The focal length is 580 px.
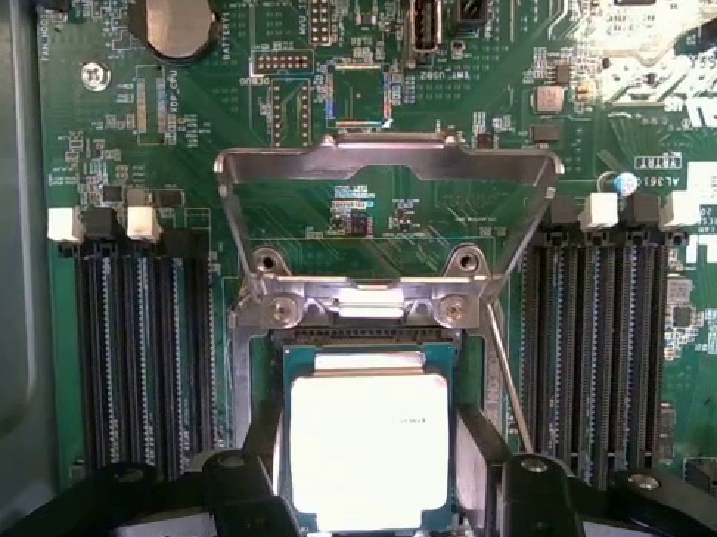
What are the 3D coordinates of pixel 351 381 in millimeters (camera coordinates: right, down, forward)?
(-2, 29, 151)

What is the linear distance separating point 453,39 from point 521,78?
0.02 metres

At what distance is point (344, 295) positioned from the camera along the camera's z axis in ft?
0.51

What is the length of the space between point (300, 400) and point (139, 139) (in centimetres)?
8.3

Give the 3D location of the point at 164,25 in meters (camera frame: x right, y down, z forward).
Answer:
(-0.051, -0.064, 0.148)

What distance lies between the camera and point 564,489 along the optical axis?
0.10 meters

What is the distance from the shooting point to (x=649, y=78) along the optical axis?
15.8cm

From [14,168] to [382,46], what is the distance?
103 mm

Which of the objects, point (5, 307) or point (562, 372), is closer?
point (5, 307)

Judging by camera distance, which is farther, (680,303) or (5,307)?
(680,303)

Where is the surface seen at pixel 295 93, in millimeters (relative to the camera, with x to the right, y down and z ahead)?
(-17, -48, 156)

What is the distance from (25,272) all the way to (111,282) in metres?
0.02

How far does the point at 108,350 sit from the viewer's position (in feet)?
0.52

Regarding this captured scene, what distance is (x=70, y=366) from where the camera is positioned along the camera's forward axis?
160 mm

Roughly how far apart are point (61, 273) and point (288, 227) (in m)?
0.07

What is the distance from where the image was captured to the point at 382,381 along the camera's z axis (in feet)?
0.50

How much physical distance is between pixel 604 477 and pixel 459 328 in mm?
59

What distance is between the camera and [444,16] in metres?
0.15

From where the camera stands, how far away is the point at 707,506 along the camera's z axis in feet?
0.31

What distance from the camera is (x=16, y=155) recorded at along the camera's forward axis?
0.15 metres
